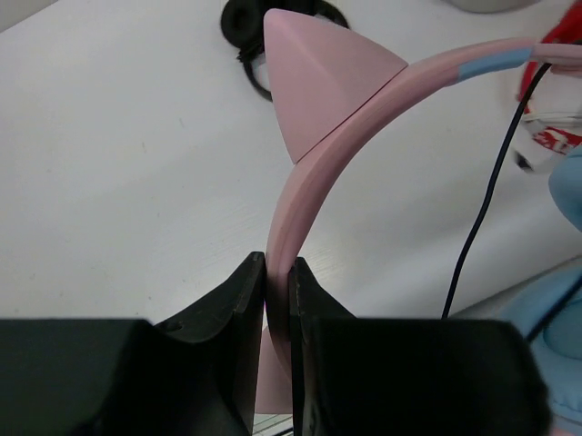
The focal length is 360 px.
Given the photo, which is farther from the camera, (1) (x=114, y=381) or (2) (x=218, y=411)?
(2) (x=218, y=411)

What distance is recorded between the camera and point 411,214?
0.428 metres

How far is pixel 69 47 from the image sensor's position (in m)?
0.558

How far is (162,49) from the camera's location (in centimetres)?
53.0

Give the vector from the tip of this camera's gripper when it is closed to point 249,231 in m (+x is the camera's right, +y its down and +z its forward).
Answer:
(-0.047, -0.004, 0.307)

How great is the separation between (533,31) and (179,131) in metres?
0.478

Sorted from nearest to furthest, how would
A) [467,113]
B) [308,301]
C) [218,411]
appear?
[218,411], [308,301], [467,113]

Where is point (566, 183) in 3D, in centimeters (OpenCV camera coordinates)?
(11.5, -1.6, 14.8)

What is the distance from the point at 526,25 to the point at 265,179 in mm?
385

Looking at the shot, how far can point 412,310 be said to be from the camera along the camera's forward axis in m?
0.409

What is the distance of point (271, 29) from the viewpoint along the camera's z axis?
12.1 cm

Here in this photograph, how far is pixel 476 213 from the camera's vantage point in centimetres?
41.6

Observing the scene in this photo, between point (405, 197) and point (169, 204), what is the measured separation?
0.306m

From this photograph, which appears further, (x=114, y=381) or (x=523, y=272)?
(x=523, y=272)

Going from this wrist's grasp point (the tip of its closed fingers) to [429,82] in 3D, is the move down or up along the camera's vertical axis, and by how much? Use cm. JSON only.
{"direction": "up", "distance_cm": 5.8}

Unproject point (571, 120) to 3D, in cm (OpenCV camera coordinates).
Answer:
(32.0, -11.5, 40.3)

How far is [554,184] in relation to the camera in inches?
6.07

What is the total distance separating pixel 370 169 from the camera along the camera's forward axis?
44.6 centimetres

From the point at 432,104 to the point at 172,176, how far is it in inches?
13.93

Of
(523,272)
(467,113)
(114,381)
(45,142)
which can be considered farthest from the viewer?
(45,142)

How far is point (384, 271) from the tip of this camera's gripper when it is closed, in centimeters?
29.9

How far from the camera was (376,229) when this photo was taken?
0.432 meters

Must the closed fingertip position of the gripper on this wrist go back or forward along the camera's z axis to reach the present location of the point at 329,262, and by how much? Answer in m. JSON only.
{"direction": "forward", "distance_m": 0.284}

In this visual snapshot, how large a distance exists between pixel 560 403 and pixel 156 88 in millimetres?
553

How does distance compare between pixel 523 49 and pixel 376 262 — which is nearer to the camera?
pixel 523 49

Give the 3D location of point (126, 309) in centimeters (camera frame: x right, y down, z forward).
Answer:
(-21.4, 11.5, 46.3)

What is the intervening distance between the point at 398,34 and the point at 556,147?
239mm
